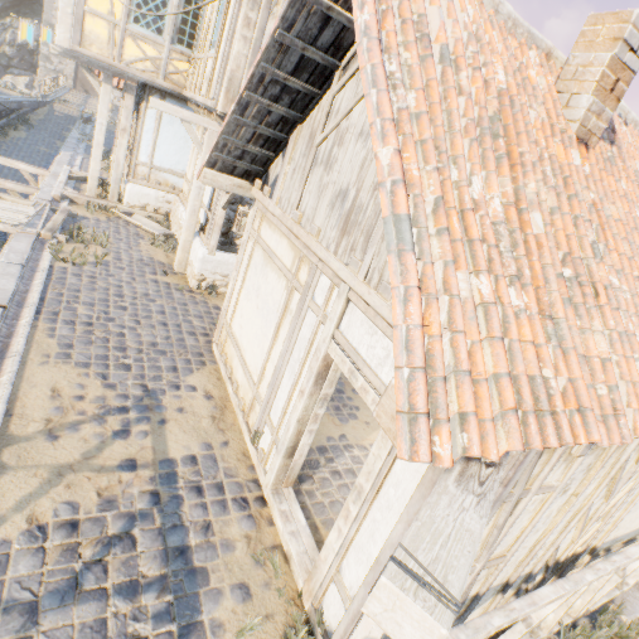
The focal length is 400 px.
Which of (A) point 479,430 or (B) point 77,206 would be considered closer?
(A) point 479,430

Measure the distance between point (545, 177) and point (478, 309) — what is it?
1.95 metres

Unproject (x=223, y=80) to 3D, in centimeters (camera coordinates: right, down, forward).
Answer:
(-196, -496, 840)

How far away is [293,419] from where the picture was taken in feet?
15.6

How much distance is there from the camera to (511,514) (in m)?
3.10

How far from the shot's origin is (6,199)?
1080 cm

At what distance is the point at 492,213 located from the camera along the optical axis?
2.85m

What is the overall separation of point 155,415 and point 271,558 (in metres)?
2.61

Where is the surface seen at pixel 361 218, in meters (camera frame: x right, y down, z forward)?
(0.42, -0.99, 3.91)

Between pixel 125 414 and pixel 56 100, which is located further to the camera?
pixel 56 100

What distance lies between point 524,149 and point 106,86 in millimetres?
12410

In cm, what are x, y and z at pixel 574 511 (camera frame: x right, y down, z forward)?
(247, 186, 379)

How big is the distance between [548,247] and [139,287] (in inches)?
325

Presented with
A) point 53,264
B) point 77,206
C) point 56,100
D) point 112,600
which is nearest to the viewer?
point 112,600

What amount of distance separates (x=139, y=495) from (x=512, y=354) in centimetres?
424

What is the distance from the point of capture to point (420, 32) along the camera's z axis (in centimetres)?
304

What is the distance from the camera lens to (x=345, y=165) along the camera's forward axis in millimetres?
4313

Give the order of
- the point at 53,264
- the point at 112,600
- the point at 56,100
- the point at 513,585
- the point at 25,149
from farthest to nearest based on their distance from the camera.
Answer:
1. the point at 56,100
2. the point at 25,149
3. the point at 53,264
4. the point at 513,585
5. the point at 112,600

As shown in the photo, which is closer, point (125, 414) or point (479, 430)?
point (479, 430)

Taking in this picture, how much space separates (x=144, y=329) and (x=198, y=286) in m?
2.54

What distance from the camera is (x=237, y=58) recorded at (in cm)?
809

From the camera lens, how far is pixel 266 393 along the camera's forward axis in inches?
219

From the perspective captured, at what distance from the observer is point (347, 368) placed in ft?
13.1
